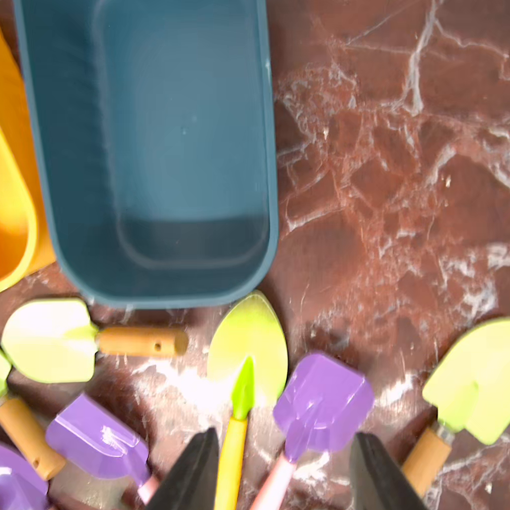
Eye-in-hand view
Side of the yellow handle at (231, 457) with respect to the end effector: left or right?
left

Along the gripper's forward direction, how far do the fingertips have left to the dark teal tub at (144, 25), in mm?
256 mm

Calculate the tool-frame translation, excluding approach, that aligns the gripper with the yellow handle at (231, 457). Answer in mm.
47 mm left, 198 mm down

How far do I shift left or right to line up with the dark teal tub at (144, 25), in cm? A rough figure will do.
11 cm left

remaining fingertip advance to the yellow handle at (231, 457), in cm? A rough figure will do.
13 cm

